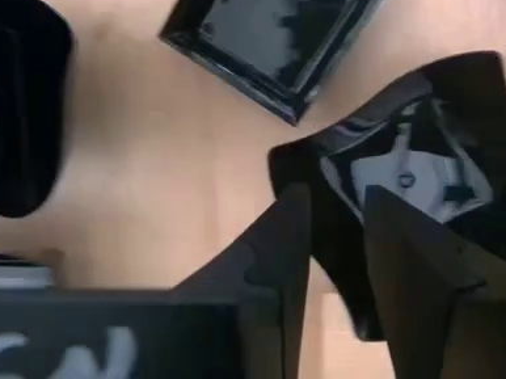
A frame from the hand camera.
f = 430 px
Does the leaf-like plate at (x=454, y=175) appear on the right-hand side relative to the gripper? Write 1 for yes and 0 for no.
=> 1
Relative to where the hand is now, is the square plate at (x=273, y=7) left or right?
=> Left.
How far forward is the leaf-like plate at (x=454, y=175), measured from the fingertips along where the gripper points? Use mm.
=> 31 millimetres.
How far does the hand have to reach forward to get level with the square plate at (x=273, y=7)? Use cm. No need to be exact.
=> 8 centimetres.
